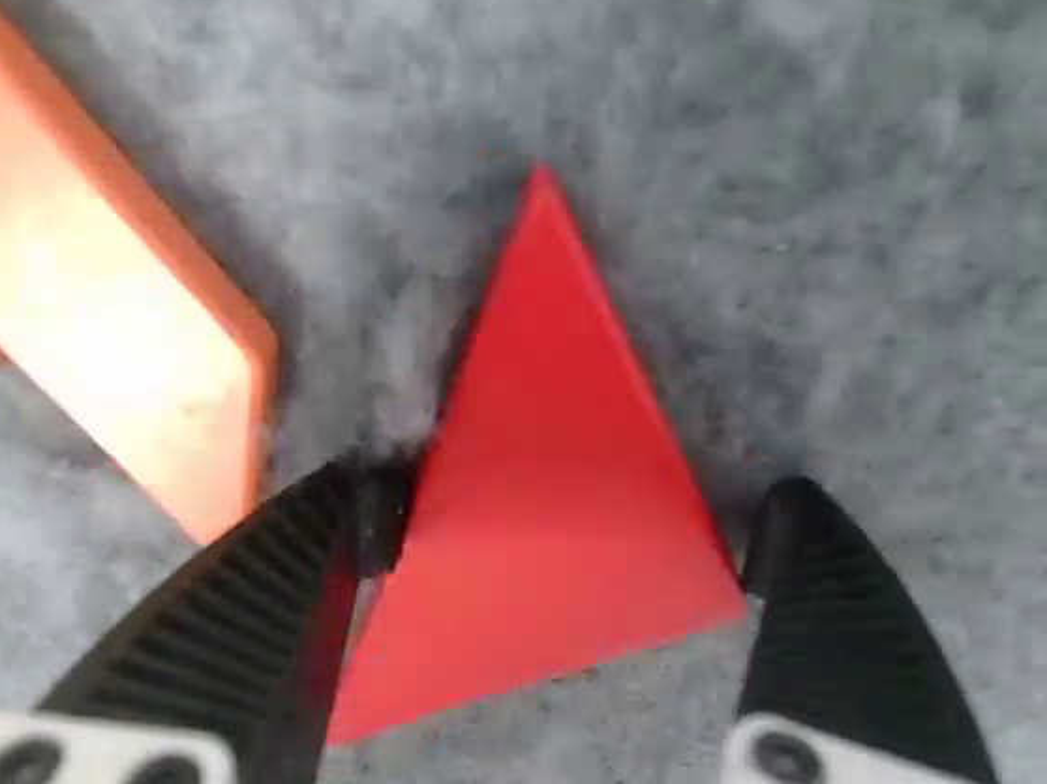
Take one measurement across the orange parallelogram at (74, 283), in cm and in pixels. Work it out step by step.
Real span ≈ 2.6 cm
Opposite edges: (2, 347), (165, 206)
Span in pixels = √((165 - 2)² + (347 - 206)²) = 216 px
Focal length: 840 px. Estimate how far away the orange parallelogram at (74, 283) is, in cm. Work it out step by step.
Distance from the camera = focal length × real span / span in pixels = 840 × 2.6 / 216 = 10.1 cm
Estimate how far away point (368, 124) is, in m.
0.093
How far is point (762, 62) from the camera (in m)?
0.087
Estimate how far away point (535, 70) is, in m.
0.089
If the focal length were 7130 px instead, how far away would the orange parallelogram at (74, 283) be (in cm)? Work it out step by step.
Distance from the camera = focal length × real span / span in pixels = 7130 × 2.6 / 216 = 85.8 cm
